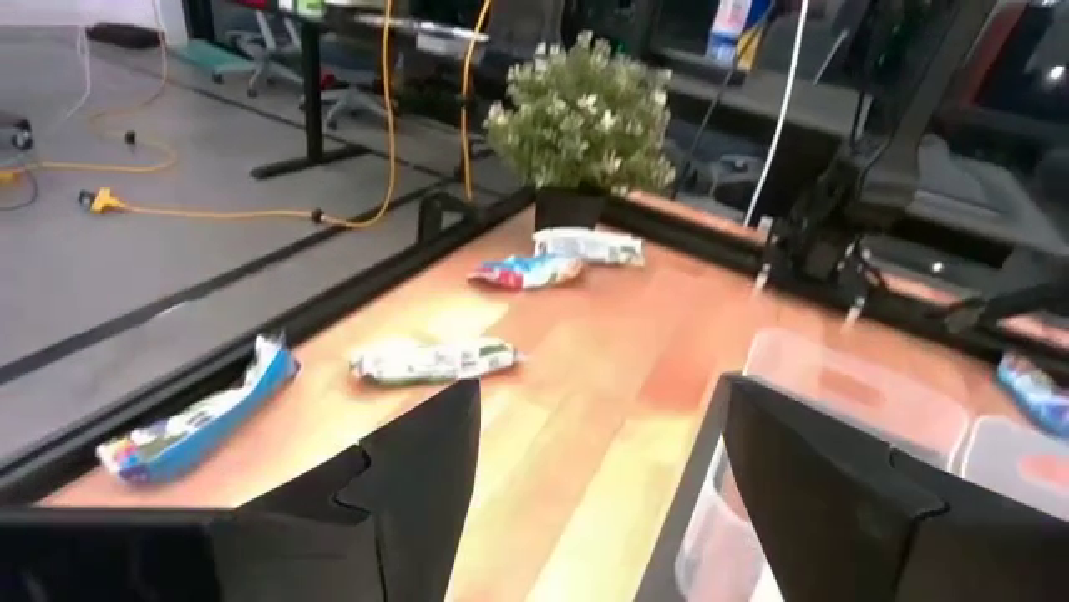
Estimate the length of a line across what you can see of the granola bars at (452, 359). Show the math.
True size ~ 12.5 cm
Endpoints: (353, 365), (518, 356)
Size in the image = sqrt((518 - 353)**2 + (365 - 356)**2) = 165 px
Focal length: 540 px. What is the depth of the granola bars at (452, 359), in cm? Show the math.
Depth = focal length * true size / size in the image = 540 * 12.5 / 165 = 40.9 cm
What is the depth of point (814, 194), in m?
0.614
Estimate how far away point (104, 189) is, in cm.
236.2
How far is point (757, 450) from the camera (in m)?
0.091
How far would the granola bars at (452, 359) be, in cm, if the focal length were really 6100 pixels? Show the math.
Depth = focal length * true size / size in the image = 6100 * 12.5 / 165 = 462.1 cm
